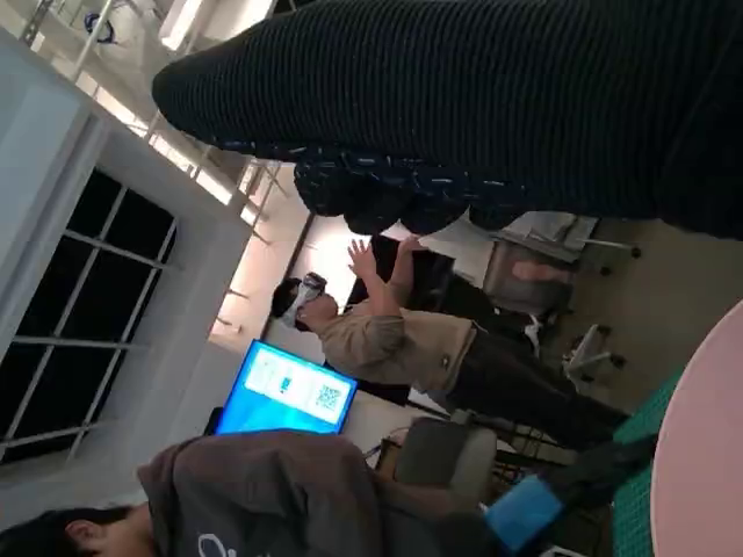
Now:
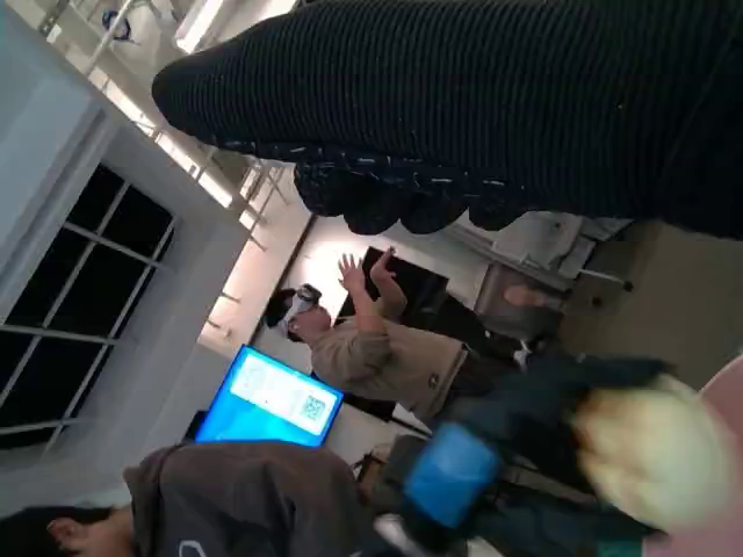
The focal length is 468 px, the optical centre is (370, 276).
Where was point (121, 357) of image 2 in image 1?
[135, 361]
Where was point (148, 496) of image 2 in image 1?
[162, 492]
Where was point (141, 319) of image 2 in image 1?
[151, 322]
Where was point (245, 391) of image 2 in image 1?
[260, 385]
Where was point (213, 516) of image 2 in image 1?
[227, 509]
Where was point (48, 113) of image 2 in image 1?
[38, 121]
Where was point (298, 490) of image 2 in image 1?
[310, 477]
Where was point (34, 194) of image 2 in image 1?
[32, 204]
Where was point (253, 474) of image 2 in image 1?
[264, 464]
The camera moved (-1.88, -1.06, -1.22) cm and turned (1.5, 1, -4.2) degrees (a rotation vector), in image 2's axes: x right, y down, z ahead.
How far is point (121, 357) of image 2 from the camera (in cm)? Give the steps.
In image 1: (135, 361)
Lens distortion: small
Without the rotation = (135, 361) rotated by (-1.5, -1, 4.2) degrees = (117, 357)
Shift in x = 117 - 121 = -4 px, too small to triangulate
Depth: about 329.0 cm
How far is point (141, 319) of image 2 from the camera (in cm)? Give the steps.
In image 1: (151, 322)
Lens distortion: small
Without the rotation = (151, 322) rotated by (-1.5, -1, 4.2) degrees = (137, 318)
Shift in x = 137 - 141 = -4 px, too small to triangulate
Depth: about 335.7 cm
